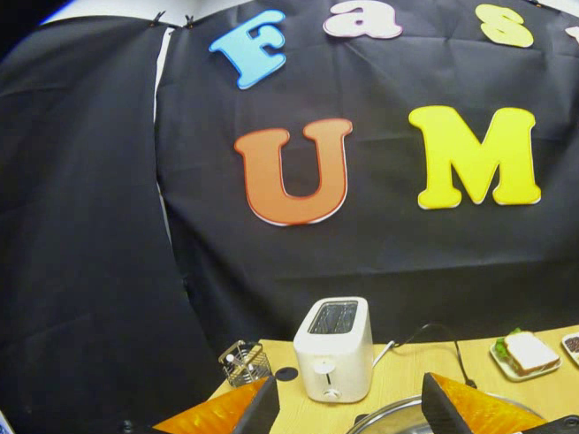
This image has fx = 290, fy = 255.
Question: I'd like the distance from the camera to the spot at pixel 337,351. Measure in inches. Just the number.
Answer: 14.7

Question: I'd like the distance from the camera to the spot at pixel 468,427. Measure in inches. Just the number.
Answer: 2.3

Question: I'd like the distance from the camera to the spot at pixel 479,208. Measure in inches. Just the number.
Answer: 22.7

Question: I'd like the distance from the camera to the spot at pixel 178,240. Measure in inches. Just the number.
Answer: 30.9

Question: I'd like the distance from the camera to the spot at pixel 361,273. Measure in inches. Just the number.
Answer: 25.9

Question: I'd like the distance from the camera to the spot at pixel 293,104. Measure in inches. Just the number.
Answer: 28.2

